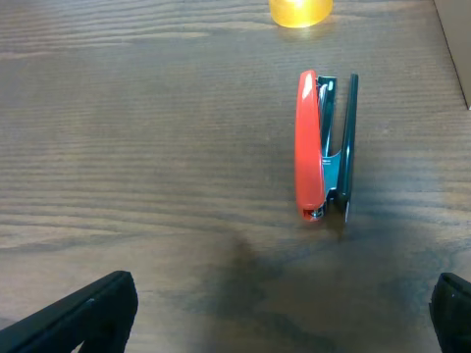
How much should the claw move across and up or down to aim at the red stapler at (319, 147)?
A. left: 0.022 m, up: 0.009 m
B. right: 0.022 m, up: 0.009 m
B
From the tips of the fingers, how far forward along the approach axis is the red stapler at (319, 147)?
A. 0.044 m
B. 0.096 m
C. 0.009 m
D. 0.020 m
B
